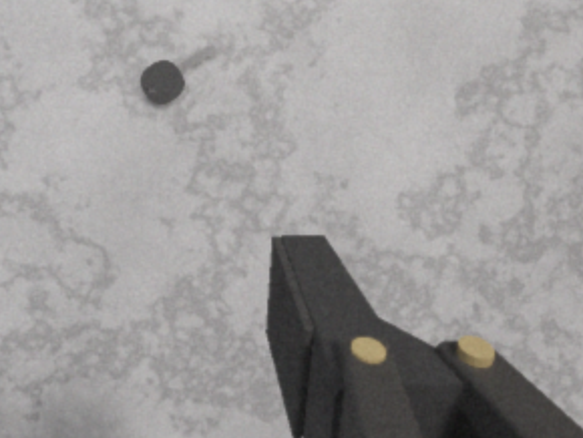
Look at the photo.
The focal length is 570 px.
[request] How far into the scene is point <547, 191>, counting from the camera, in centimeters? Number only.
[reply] 33.9
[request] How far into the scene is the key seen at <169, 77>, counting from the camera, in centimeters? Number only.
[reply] 27.8
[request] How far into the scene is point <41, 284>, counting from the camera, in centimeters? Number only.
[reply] 29.4
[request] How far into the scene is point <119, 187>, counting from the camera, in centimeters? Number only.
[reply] 29.0
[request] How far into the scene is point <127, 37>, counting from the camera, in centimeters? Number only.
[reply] 27.1
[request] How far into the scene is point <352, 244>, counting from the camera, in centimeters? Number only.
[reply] 32.4
